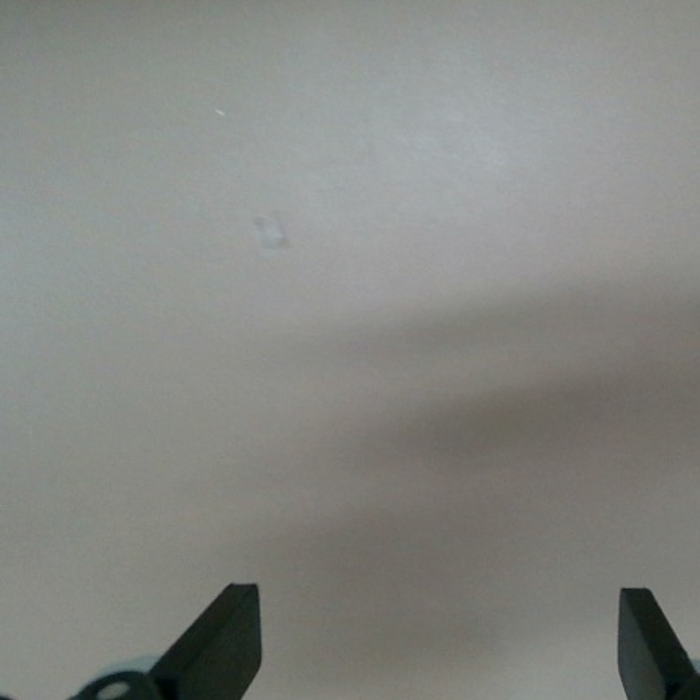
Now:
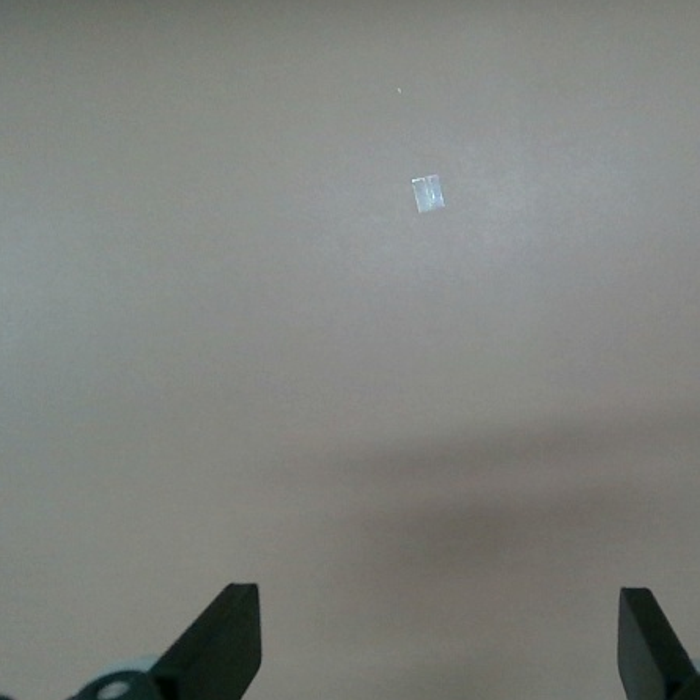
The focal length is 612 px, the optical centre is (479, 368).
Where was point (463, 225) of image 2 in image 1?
[318, 272]
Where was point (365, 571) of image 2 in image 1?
[262, 636]
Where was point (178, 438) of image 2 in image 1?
[35, 522]
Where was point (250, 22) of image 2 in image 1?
[26, 44]
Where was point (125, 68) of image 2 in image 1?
out of view
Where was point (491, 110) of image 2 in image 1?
[334, 138]
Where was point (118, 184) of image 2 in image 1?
out of view
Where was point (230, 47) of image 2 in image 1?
[7, 77]
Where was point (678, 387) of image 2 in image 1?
[572, 428]
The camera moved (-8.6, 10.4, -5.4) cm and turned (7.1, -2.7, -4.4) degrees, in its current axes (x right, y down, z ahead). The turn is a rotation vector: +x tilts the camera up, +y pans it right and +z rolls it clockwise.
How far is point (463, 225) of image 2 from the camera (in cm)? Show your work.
Match in image 1: (318, 272)
Lens distortion: small
Corrected for the turn = (318, 272) rotated by (-7.1, 2.7, 4.4) degrees = (355, 339)
Disparity in y = 339 − 225 = 114 px
Pixels from centre = 339 − 368 = -29 px
Depth = (focal length × move down − pixels from centre × move ahead) / disparity = (612 × 10.4 − (-29) × (-5.4)) / 114 = (6364.8 − 156.6) / 114 = 6208.2 / 114 = 54.5 cm
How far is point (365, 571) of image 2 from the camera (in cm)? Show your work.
Match in image 1: (262, 636)
Lens distortion: small
Corrected for the turn = (262, 636) rotated by (-7.1, 2.7, 4.4) degrees = (258, 709)
Disparity in y = 709 − 571 = 138 px
Pixels from centre = 709 − 368 = 341 px
Depth = (focal length × move down − pixels from centre × move ahead) / disparity = (612 × 10.4 − 341 × (-5.4)) / 138 = (6364.8 − (-1841.4)) / 138 = 8206.2 / 138 = 59.5 cm
